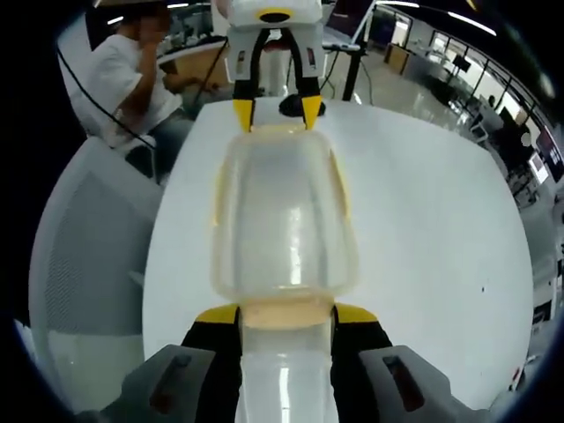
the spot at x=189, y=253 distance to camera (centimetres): 21.9
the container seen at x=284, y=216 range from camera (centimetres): 19.5
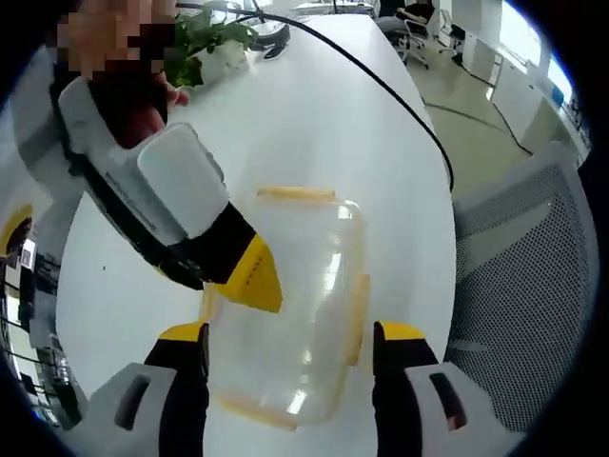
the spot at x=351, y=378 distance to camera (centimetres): 15.3
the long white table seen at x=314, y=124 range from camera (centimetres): 28.2
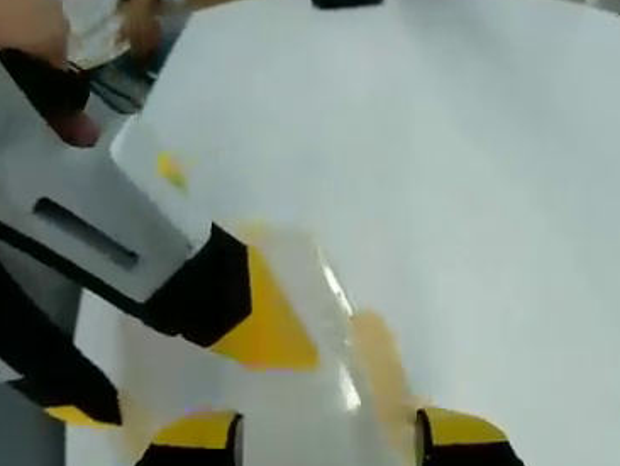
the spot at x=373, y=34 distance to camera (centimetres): 36.6
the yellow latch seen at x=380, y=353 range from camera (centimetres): 19.8
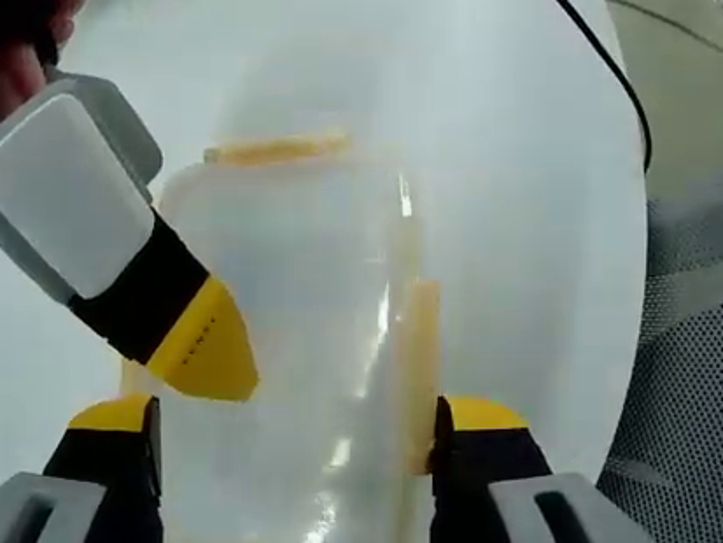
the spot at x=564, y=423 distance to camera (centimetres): 16.1
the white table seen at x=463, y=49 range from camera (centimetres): 21.9
